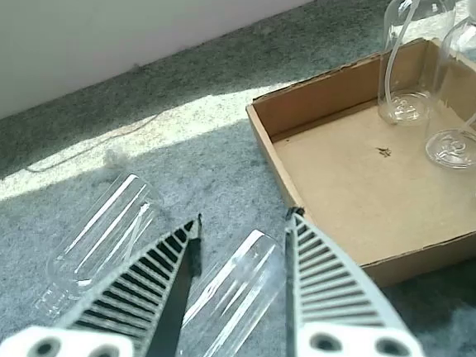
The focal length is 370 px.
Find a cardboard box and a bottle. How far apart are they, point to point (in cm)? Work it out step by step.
Cardboard box: pixel (399, 211), depth: about 24.1 cm
Bottle: pixel (420, 13), depth: about 22.9 cm
Offset in the image plane: about 12.3 cm
Depth offset = 24.1 - 22.9 = 1.2 cm
Distance = sqrt(offset in the image plane^2 + depth offset^2) = sqrt(12.3^2 + 1.2^2) = 12.4 cm
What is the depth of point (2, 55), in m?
0.419
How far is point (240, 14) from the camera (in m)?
0.443
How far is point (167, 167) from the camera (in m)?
0.331
